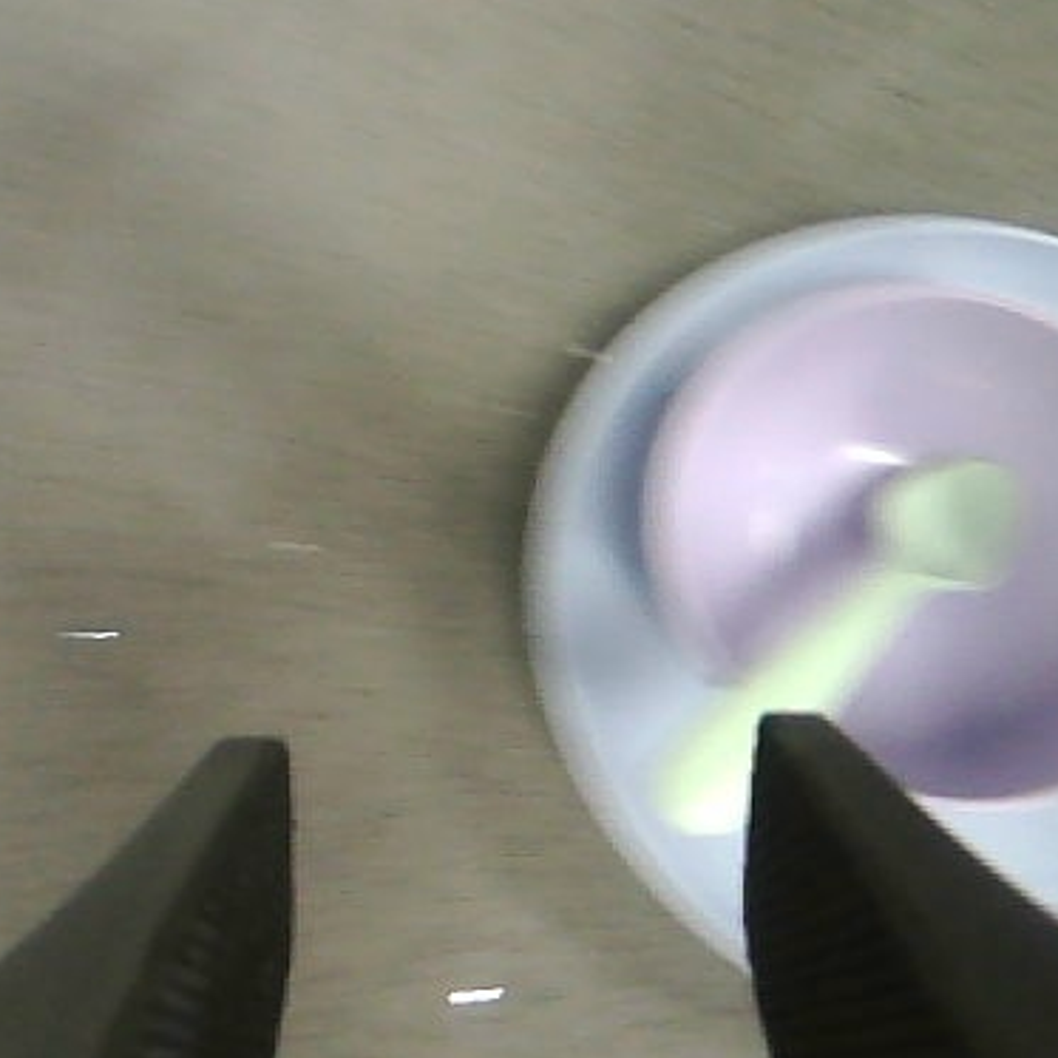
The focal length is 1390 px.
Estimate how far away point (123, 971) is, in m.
0.079
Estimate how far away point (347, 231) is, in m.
0.464
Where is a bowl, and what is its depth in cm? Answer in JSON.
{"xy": [1028, 682], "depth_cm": 37.4}
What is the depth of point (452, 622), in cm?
41.3
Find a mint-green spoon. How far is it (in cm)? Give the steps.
Location: (945, 517)
Edge pixels: (662, 812), (1005, 469)
Span in pixels = √((1005 - 662)² + (812 - 469)²) = 485 px
Physical span ≈ 13.6 cm
Distance from the camera = focal length × physical span / span in pixels = 1390 × 13.6 / 485 = 39.0 cm
